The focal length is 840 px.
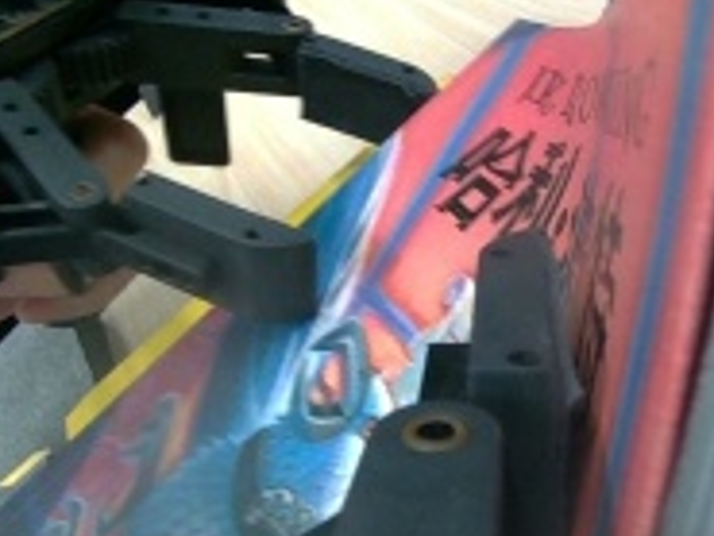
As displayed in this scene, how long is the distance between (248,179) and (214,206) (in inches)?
8.26

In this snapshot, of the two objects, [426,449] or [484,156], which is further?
[484,156]

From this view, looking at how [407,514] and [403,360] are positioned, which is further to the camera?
[403,360]

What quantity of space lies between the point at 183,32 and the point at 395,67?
55 mm

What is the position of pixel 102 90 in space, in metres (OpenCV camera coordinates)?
(-0.065, -0.047, 0.235)

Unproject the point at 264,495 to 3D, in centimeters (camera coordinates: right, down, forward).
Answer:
(-1.6, 4.2, 16.1)

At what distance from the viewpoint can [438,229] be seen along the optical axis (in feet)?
0.571

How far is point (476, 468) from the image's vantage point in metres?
0.064

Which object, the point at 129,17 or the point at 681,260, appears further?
the point at 129,17

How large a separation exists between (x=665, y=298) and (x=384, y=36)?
34.1 cm

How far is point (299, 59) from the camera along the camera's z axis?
0.221 m

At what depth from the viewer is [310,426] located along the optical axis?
0.166m

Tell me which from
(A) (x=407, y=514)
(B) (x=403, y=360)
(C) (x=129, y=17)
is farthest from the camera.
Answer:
(C) (x=129, y=17)

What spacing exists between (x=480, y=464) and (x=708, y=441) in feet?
0.060

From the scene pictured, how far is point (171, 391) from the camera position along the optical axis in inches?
7.80

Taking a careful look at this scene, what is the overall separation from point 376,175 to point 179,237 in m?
0.047

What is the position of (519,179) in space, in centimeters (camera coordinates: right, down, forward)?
(3.3, -1.8, 16.4)

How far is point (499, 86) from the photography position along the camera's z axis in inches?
7.36

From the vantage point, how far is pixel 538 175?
0.523ft

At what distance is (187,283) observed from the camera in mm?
183

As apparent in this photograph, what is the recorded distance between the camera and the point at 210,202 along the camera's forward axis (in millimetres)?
174

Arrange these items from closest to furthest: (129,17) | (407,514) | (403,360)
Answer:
(407,514), (403,360), (129,17)

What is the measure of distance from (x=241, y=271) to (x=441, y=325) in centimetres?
4.2
